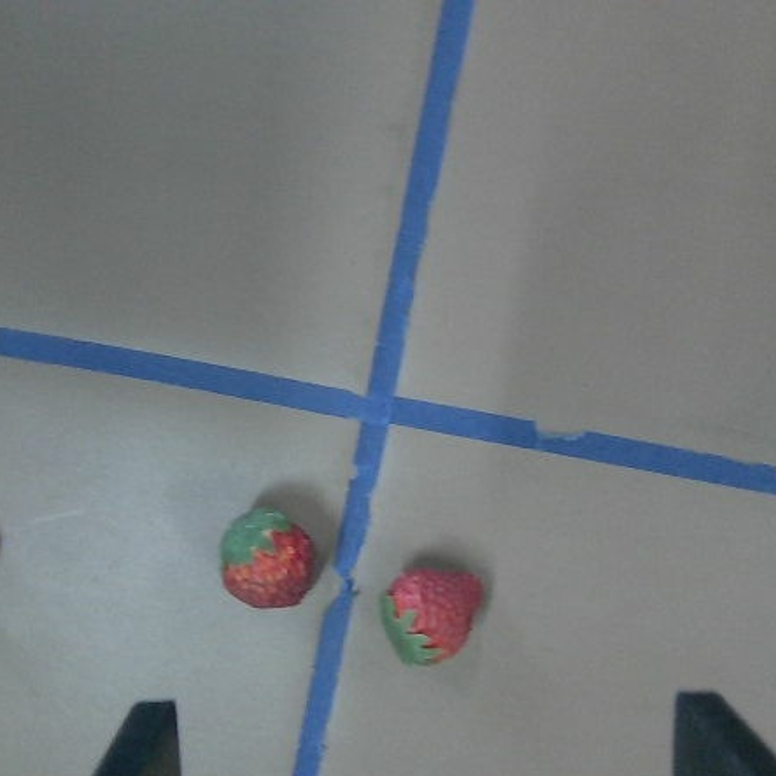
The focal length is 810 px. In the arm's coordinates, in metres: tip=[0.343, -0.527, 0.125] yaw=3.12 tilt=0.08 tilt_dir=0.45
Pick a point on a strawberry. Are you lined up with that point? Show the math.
Strawberry: pixel (430, 605)
Going straight down, the gripper lands at: (424, 536)
Gap right in the picture ≈ 0.001 m
Gap up in the picture ≈ -0.016 m
Picture right, in the arm's axes = (cos(yaw), sin(yaw)) = (cos(3.12), sin(3.12)) = (-1.000, 0.022)
Picture up, in the arm's axes = (-sin(yaw), cos(yaw)) = (-0.022, -1.000)
Move = gap right · picture right + gap up · picture up = 0.001 · (-1.000, 0.022) + (-0.016) · (-0.022, -1.000) = (-0.001, 0.016) m
New position = tip + move = (0.343, -0.527) + (-0.001, 0.016) = (0.342, -0.511) m
Distance to move = √((-0.001)² + 0.016²) = 0.016 m
Lined up (within 0.02 m)? 0.016 < 0.02, so yes
